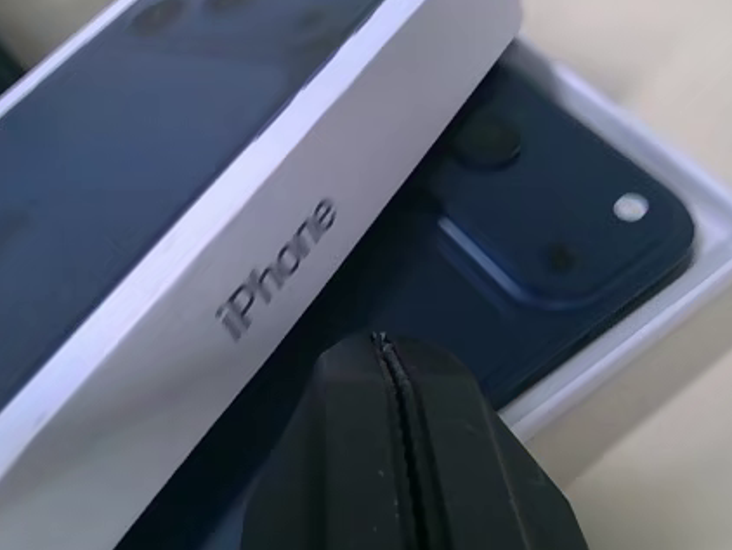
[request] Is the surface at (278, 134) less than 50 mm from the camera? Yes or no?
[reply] no
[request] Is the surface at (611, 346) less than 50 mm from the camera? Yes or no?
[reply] no
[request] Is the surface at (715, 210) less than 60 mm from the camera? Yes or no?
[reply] no
